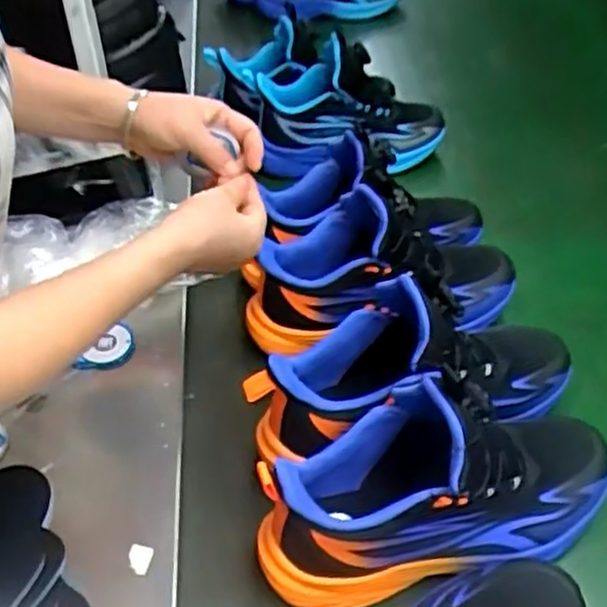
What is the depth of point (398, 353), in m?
0.508
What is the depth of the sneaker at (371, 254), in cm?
64.3
